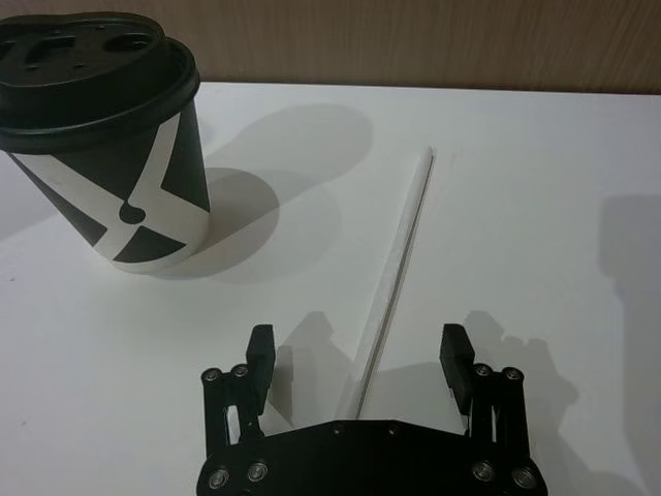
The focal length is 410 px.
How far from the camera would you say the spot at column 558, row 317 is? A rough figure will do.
Roughly 20 centimetres.
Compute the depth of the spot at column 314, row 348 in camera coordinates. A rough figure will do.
Roughly 19 centimetres.
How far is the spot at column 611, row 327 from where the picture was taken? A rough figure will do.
Roughly 20 centimetres.
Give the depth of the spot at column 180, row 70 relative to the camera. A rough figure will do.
Roughly 17 centimetres.
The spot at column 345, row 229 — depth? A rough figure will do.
Roughly 24 centimetres.
